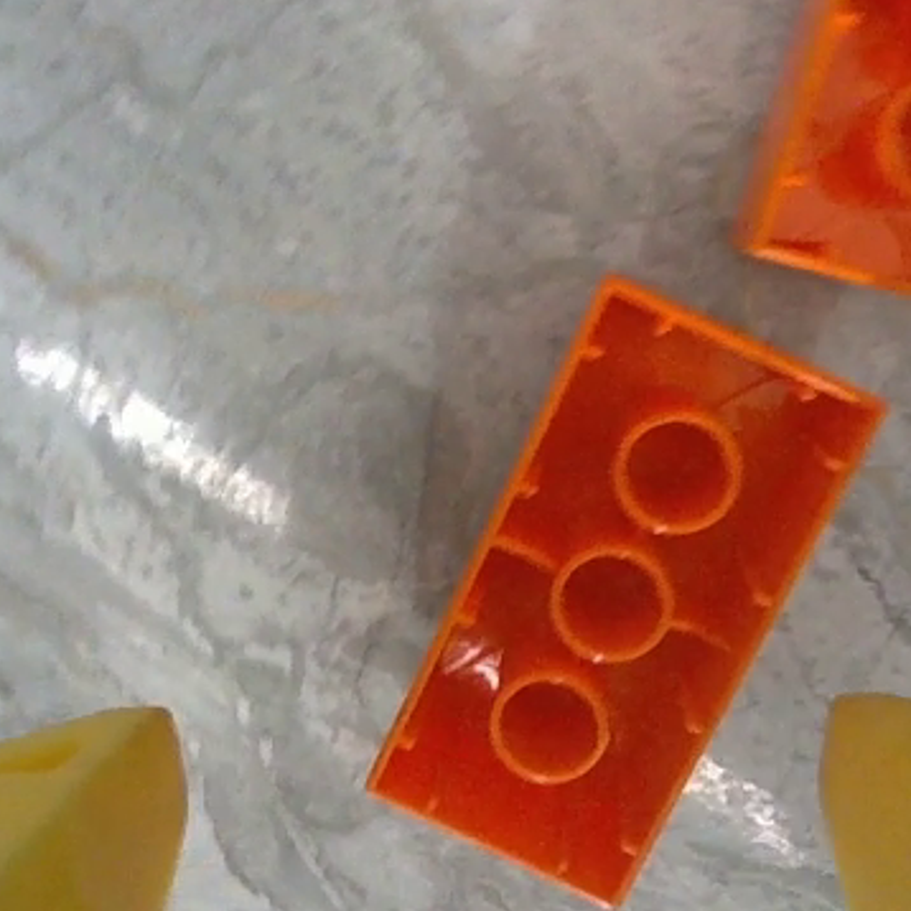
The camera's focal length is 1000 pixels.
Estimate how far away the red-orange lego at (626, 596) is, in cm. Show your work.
Real size ~ 3.1 cm
Edge pixels: (487, 530), (751, 657)
Size in pixels = sqrt((751 - 487)**2 + (657 - 530)**2) = 293 px
Distance from the camera = focal length * real size / size in pixels = 1000 * 3.1 / 293 = 10.6 cm
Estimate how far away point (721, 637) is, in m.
0.11
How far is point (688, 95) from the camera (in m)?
0.12
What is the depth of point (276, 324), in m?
0.13
